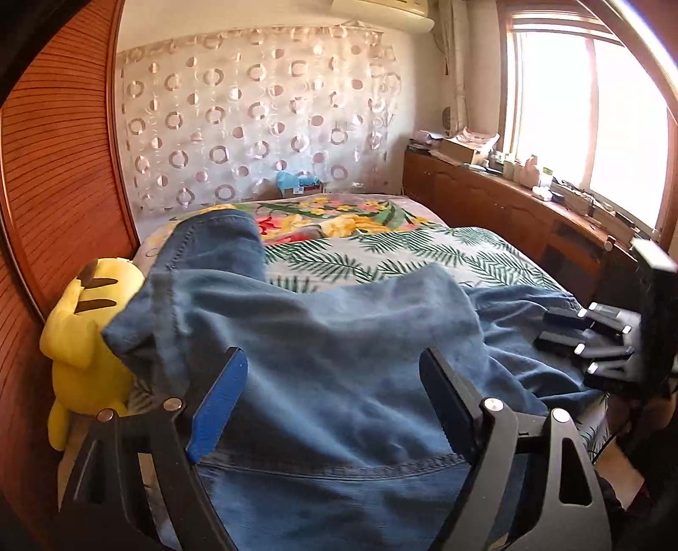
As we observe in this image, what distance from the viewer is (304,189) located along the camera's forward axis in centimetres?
174.3

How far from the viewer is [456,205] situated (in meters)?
1.63

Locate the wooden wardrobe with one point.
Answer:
(50, 169)

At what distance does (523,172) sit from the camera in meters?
1.22

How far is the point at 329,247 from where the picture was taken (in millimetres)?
414

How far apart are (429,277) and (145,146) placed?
2.03 meters

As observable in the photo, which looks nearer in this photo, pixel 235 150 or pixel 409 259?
pixel 409 259

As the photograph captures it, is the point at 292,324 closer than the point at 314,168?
Yes

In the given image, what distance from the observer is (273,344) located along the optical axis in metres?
0.16

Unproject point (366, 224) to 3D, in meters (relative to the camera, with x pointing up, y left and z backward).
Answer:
(0.264, -0.149, -1.106)

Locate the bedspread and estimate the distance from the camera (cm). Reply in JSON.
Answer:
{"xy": [402, 258], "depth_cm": 39.9}

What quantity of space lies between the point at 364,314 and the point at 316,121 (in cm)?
192.1

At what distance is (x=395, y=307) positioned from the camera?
0.21 meters

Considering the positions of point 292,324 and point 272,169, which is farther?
point 272,169

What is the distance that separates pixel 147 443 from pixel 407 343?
0.18 metres

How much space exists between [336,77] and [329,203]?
43.82 inches

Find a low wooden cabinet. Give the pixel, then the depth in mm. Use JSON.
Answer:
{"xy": [508, 211], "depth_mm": 1224}

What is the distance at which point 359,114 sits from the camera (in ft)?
5.52

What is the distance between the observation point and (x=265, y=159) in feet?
5.64

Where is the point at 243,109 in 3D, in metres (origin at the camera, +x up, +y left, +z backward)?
(1.222, 0.617, -1.443)

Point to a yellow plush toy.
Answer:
(85,339)
